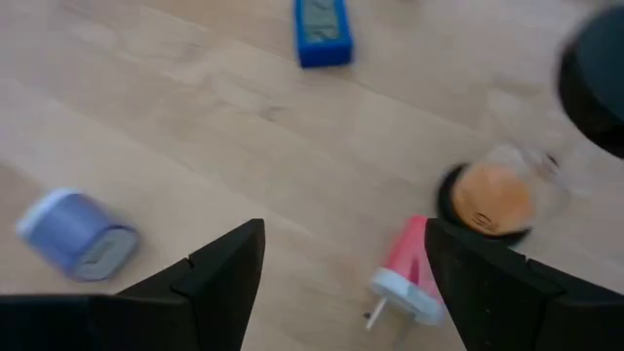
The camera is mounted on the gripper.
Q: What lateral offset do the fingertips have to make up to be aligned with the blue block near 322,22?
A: Left by 0.5 cm
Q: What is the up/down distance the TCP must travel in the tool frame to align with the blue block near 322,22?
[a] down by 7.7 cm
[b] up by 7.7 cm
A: b
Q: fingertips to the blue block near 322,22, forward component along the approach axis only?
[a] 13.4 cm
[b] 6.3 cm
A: a
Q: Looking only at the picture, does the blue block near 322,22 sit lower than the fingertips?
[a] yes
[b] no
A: b
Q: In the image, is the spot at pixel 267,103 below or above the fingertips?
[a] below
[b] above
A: b
